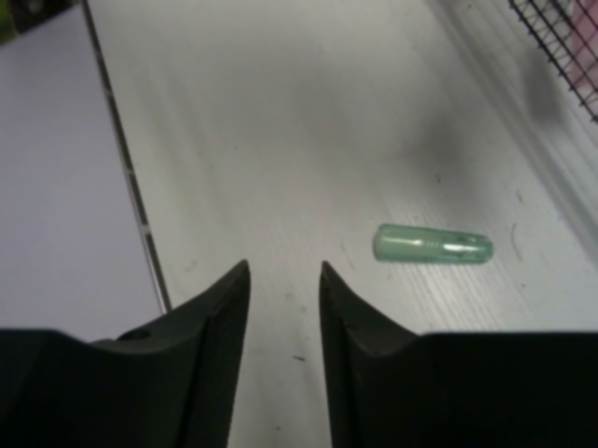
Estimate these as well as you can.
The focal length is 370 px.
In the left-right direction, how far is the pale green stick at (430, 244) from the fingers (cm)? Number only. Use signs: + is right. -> +10.4
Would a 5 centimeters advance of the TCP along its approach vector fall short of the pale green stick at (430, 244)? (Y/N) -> Y
